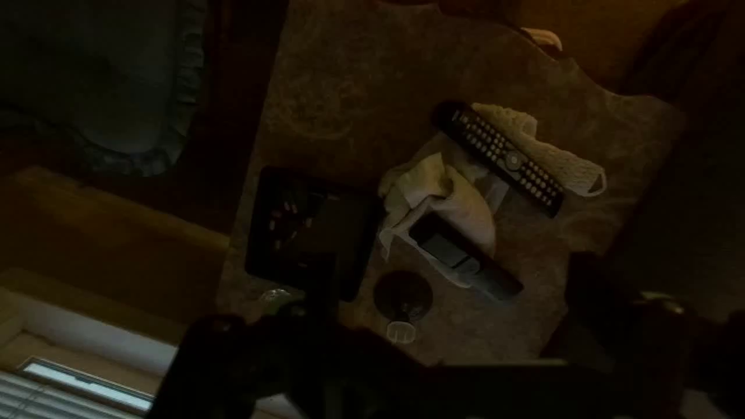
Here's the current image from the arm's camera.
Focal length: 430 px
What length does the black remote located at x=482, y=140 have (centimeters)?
Approx. 21.2 centimetres
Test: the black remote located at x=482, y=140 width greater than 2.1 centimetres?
Yes
